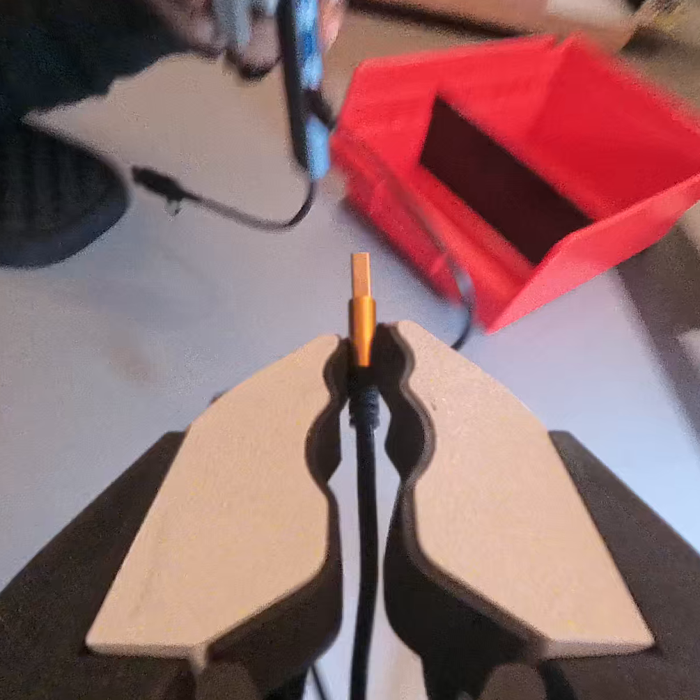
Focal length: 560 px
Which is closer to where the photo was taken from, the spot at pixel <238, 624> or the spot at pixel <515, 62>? The closer one is the spot at pixel <238, 624>.
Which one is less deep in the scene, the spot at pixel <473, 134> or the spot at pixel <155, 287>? I'd say the spot at pixel <155, 287>.
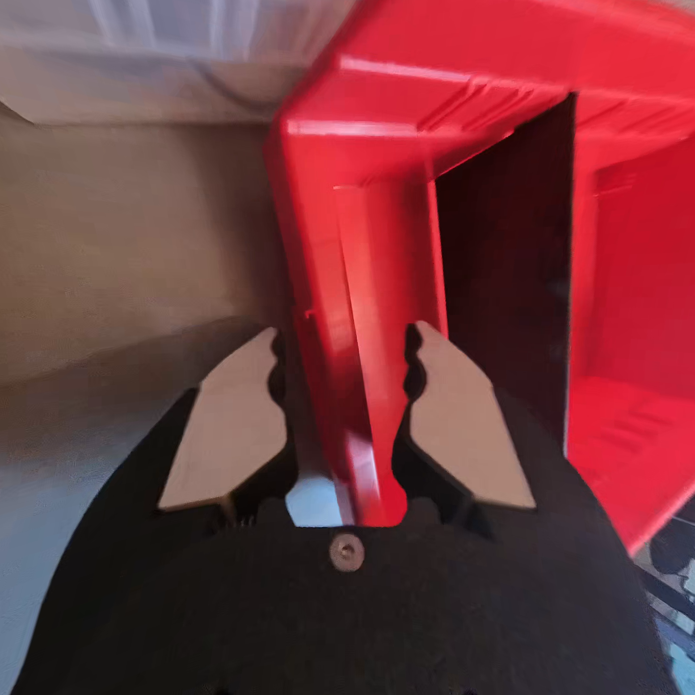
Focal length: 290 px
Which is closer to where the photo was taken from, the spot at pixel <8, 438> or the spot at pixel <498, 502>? The closer one is the spot at pixel <498, 502>.
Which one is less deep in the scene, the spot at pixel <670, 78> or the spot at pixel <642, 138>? I'd say the spot at pixel <670, 78>.
